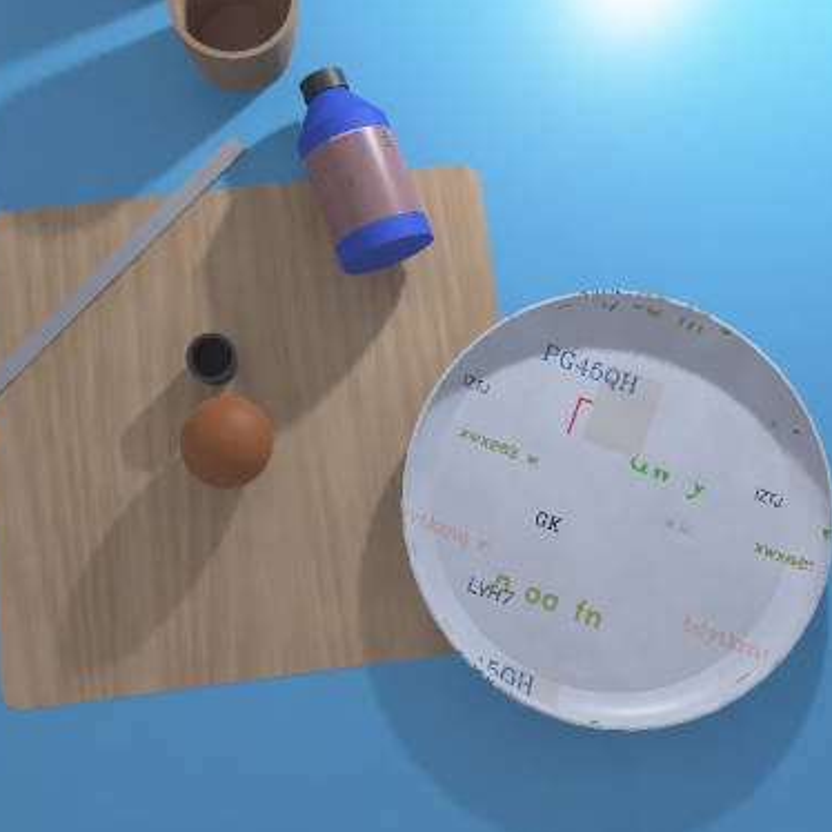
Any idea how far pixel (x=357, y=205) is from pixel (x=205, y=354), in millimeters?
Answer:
approximately 137mm
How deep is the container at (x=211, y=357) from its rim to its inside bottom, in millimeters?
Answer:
approximately 21mm
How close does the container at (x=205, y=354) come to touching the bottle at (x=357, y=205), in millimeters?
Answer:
approximately 82mm
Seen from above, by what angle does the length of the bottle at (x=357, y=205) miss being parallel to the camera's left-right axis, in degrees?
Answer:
approximately 69°
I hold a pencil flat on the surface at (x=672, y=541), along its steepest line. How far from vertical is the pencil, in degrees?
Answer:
approximately 90°
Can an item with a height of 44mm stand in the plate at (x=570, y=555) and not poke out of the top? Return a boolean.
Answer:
false
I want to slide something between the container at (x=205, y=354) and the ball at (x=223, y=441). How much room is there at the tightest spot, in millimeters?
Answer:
approximately 10mm
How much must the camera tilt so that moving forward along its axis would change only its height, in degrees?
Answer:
approximately 8°
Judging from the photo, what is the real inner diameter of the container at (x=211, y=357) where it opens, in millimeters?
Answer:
approximately 25mm
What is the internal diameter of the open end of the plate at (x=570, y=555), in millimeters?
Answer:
approximately 265mm
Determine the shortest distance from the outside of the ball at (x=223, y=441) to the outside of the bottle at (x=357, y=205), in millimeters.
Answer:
approximately 101mm
